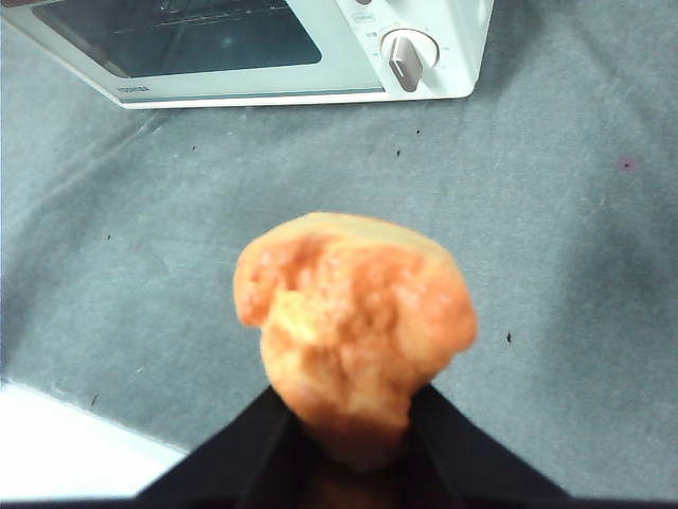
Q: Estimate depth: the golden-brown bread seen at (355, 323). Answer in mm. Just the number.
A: 83
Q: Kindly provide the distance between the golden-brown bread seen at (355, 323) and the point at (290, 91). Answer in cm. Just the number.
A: 34.4
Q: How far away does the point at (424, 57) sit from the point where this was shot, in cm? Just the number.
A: 30.0
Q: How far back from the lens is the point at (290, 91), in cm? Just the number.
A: 39.2
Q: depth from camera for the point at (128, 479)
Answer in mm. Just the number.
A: 377
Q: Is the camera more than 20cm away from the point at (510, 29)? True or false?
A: True.
